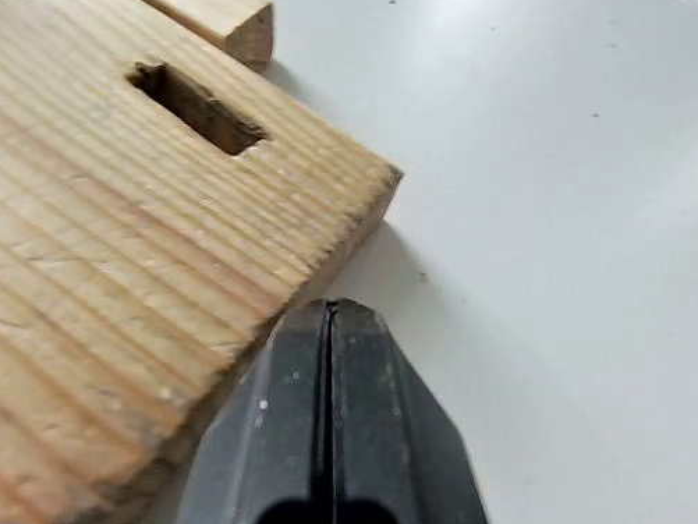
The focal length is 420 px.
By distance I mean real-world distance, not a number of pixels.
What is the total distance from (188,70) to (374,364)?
0.104 m

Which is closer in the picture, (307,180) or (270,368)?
(270,368)

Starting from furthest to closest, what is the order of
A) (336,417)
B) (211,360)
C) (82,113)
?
(82,113), (211,360), (336,417)

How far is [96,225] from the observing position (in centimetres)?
9.2

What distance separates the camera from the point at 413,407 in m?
0.062

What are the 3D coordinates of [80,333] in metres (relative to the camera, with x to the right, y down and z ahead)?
(-0.051, 0.014, 0.079)

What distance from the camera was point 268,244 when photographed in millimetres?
99

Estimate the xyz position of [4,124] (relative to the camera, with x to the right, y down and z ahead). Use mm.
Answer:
(-81, -32, 100)

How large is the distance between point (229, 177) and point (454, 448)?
3.18 inches

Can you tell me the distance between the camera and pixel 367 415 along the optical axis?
0.196ft

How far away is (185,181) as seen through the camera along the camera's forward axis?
0.103 m

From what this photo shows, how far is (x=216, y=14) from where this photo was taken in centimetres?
14.2

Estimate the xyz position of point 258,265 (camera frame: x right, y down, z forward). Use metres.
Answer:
(-0.020, 0.001, 0.095)

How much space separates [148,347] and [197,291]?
0.048 feet

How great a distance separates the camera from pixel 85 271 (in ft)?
0.281

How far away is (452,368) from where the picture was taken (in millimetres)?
112

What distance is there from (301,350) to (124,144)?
70 millimetres

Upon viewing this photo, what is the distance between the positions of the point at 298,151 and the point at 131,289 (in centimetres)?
5.6

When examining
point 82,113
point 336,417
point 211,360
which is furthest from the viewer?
point 82,113

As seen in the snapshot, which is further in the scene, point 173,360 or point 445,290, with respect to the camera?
point 445,290

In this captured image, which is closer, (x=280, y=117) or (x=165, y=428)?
(x=165, y=428)

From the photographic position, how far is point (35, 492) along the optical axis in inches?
2.57
